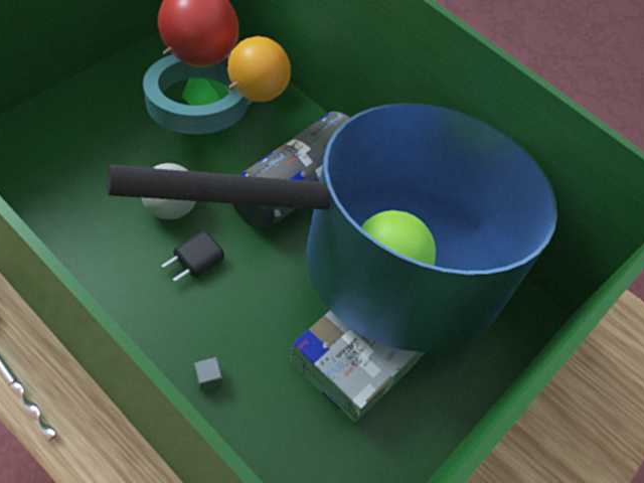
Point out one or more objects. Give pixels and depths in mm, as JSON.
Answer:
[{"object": "plug", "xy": [196, 256], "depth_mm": 674}, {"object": "pot", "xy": [416, 175], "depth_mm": 700}, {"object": "cube", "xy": [208, 373], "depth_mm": 611}]

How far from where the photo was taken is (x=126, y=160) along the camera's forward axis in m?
0.746

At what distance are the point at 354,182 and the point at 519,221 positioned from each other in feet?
0.537

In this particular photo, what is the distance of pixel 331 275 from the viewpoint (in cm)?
58.2

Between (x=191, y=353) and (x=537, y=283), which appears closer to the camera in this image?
(x=191, y=353)

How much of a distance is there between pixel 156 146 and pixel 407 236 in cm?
32.8

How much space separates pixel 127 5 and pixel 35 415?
463 millimetres

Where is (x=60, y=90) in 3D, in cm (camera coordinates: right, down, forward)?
(-29.7, -17.2, 78.6)

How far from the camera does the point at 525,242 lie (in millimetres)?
622

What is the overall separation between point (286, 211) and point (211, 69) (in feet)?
0.575

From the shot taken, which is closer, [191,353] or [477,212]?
[191,353]

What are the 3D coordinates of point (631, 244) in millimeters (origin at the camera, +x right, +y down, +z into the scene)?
(272, 2, 602)

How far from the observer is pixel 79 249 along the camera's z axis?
0.683 metres

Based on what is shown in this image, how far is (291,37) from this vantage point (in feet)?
2.575

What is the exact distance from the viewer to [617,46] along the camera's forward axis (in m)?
2.046

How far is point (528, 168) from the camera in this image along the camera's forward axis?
0.617m

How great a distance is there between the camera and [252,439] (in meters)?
0.606
